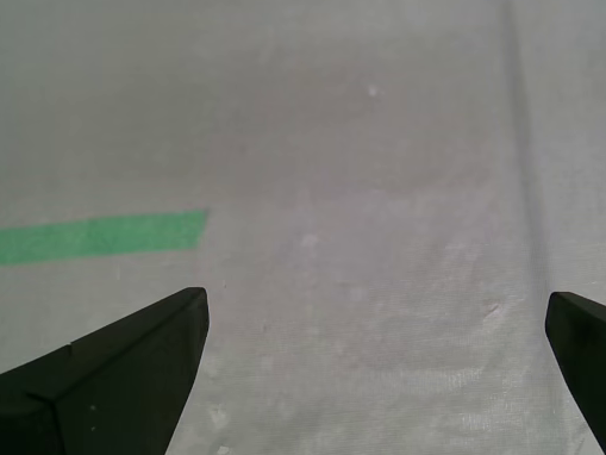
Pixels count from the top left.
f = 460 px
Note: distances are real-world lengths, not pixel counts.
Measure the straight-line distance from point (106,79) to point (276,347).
About 16.6 cm.
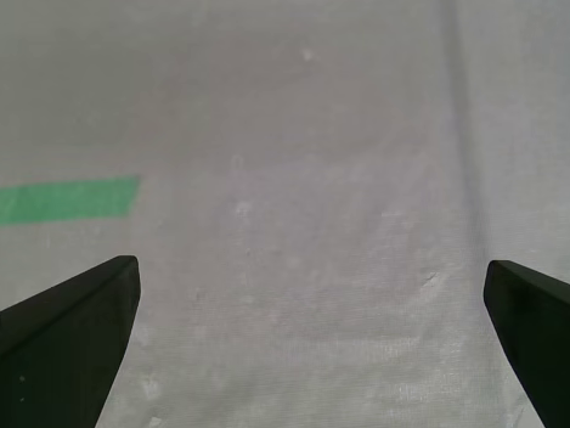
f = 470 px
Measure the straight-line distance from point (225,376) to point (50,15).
About 20.3 cm.
